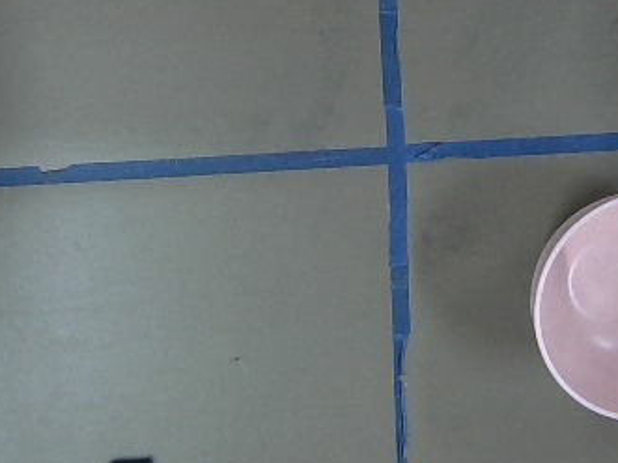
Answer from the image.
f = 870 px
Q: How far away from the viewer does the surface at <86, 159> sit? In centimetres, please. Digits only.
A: 46.0
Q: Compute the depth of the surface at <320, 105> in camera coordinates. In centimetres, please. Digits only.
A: 45.7
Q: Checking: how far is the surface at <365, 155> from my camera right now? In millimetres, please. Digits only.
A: 464
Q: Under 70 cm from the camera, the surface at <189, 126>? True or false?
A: True
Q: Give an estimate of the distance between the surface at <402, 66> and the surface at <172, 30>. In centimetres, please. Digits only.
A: 12.1
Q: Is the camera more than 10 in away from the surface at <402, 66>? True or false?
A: True
